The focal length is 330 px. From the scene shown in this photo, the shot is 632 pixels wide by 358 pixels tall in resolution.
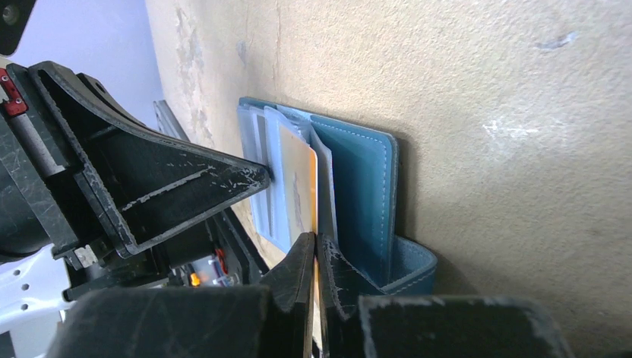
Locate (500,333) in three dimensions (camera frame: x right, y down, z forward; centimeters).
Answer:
(1.7, 1.4, 3.0)

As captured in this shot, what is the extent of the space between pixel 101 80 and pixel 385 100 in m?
0.547

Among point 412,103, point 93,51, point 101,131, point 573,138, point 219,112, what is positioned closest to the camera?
point 573,138

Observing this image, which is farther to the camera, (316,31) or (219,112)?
(219,112)

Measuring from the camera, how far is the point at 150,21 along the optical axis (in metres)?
0.465

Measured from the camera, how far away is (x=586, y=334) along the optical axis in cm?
8.1

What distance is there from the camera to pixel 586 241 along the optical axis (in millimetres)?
76

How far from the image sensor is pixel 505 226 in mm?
93

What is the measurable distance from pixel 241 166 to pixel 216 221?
214 mm

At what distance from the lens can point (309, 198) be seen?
15.7 centimetres

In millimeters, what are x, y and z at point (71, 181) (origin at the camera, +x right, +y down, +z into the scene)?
(-118, 1, 159)

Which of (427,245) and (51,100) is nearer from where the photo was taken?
(427,245)

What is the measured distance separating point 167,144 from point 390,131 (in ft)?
0.392

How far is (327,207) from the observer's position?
142 mm

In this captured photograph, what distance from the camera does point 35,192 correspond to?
0.147 metres

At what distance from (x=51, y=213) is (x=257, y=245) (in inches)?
7.16

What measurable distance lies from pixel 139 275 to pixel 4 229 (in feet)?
0.640

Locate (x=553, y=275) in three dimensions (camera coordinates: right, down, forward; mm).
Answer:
(63, 25, 85)

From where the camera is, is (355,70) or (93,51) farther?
(93,51)

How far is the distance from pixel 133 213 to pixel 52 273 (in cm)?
22.8

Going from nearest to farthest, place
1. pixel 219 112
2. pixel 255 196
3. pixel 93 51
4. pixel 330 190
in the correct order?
1. pixel 330 190
2. pixel 255 196
3. pixel 219 112
4. pixel 93 51

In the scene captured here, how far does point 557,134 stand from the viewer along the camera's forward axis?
2.98 inches

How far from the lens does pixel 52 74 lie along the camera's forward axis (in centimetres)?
15.4
